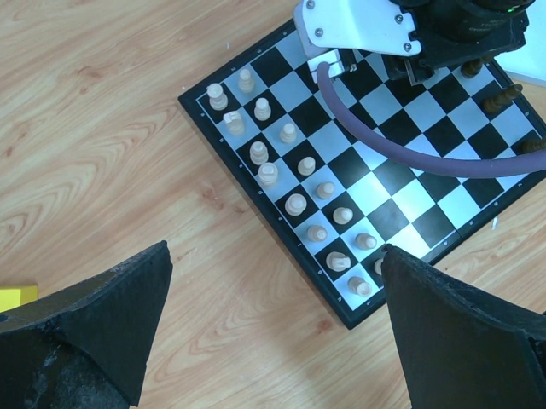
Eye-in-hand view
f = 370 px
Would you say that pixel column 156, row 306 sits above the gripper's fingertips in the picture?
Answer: No.
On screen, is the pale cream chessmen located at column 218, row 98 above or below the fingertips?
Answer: The pale cream chessmen located at column 218, row 98 appears above the fingertips in the photo.
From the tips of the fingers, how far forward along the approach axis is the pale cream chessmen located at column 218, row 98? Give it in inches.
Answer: 8.3 in or so.
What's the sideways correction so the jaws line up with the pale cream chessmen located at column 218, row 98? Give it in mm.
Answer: From here, 55 mm to the left.
